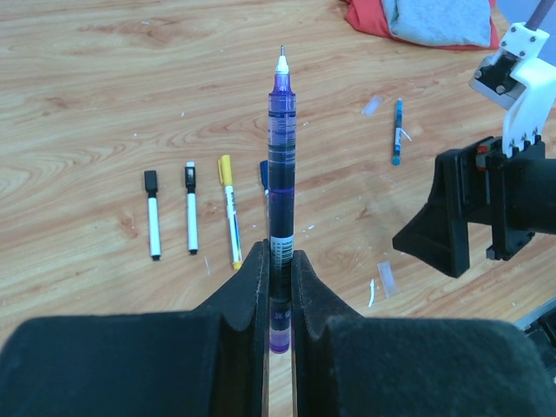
the blue pen seen at column 397, row 132 z-depth: 19.5 in
the spot at pixel column 23, row 69 distance from viewpoint: 16.2 in
which nearer the spot at pixel column 307, row 33 or the spot at pixel column 375, row 238: The spot at pixel column 375, row 238
distance camera to the spot at pixel column 274, row 69: 19.5 in
distance from the blue pen seen at column 397, row 132 to the spot at pixel column 139, row 210: 14.4 in
